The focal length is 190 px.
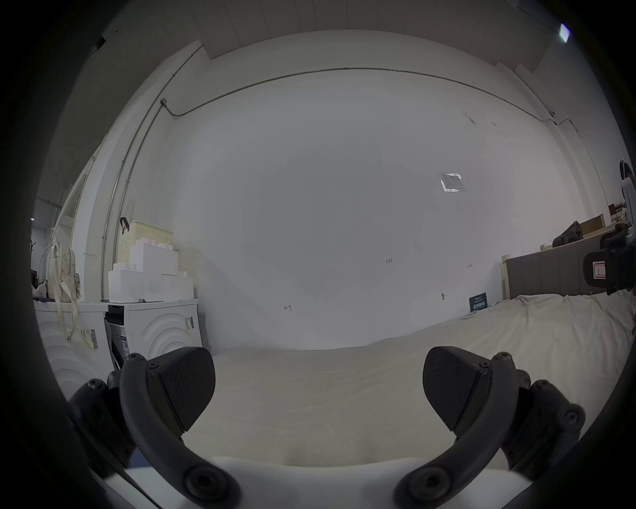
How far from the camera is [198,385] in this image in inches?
2.53

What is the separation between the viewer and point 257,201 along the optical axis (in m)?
1.233

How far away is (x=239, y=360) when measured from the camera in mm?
829

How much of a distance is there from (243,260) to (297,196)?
1.819 feet

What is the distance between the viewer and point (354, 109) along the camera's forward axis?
130.5cm

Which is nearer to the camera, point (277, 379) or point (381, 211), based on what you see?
point (277, 379)

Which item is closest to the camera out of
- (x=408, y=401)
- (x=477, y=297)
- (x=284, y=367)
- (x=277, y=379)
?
(x=408, y=401)

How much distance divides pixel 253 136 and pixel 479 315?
2131 mm

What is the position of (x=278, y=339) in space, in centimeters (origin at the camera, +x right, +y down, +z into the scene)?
(-25.1, 52.6, 107.5)

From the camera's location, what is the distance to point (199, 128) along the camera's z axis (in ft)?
4.810

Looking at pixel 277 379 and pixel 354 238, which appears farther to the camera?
pixel 354 238

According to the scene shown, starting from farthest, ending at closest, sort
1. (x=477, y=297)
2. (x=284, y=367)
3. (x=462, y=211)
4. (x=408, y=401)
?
1. (x=462, y=211)
2. (x=477, y=297)
3. (x=284, y=367)
4. (x=408, y=401)

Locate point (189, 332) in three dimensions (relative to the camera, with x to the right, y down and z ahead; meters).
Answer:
(-0.779, 0.465, 0.899)

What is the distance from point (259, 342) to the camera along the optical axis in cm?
108.3

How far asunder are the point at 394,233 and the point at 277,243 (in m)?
0.742

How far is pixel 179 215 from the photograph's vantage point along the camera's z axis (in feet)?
4.285

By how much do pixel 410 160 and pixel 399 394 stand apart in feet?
4.694

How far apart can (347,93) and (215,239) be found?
1.773 metres

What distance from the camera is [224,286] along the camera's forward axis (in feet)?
3.830

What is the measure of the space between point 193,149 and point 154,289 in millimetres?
1463

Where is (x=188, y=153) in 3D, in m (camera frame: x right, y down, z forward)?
(-1.315, -1.030, 1.417)

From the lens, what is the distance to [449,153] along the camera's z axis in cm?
117.4

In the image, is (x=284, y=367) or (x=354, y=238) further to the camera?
(x=354, y=238)
